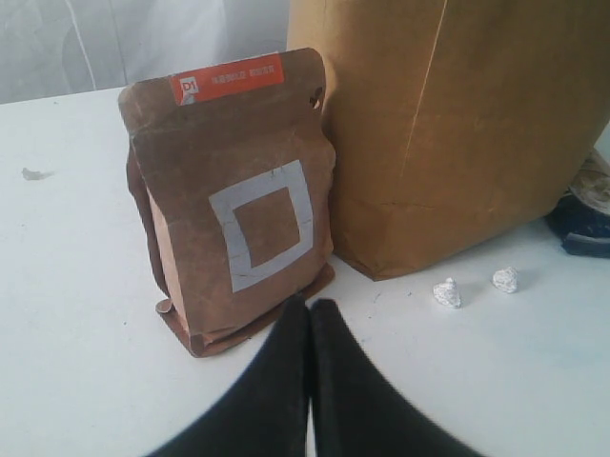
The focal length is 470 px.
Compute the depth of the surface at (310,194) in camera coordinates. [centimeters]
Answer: ~28.8 centimeters
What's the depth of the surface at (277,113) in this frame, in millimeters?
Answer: ~263 millimeters
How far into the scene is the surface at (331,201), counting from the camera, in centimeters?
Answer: ~32.8 centimeters
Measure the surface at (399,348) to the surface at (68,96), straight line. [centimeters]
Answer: ~54.6 centimeters
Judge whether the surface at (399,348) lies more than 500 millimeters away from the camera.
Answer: no
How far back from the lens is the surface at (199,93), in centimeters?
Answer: ~22.5 centimeters
